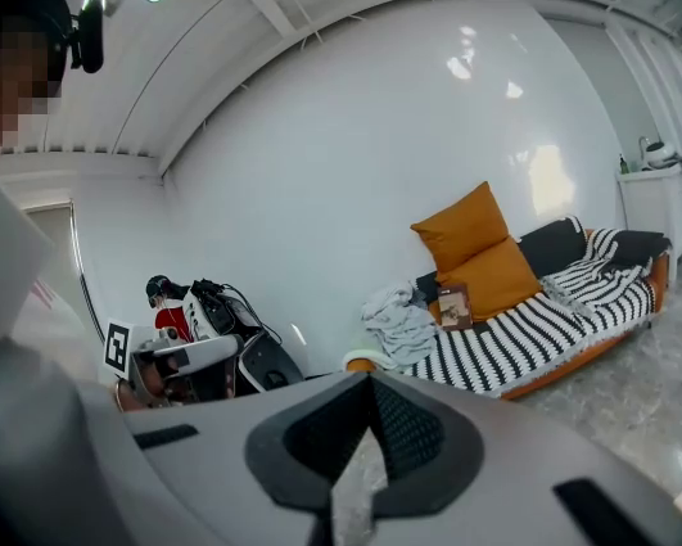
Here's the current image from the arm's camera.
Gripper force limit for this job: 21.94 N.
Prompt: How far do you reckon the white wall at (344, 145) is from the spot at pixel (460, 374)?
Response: 1.343m.

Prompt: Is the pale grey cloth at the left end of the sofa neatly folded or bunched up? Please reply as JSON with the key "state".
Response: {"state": "bunched up"}

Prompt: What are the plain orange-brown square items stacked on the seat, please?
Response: Cushions

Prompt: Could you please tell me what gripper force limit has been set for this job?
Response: 21.94 N

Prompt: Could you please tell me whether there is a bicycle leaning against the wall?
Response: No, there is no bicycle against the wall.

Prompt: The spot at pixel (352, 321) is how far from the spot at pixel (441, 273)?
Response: 0.687m.

